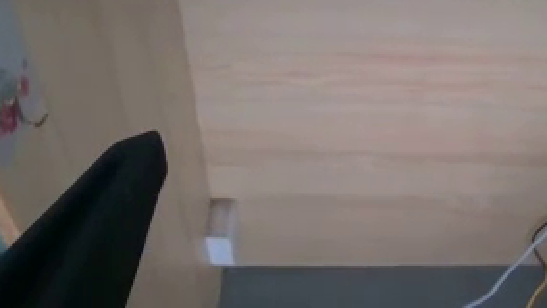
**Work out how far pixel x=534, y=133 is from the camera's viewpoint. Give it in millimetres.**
Around 946 mm.

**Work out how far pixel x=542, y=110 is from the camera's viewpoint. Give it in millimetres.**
Looks like 912 mm.

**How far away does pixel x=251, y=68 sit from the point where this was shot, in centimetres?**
Somewhere near 88.1 cm.

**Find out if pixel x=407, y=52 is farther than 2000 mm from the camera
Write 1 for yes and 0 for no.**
0

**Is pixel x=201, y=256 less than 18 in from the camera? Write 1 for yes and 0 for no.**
0

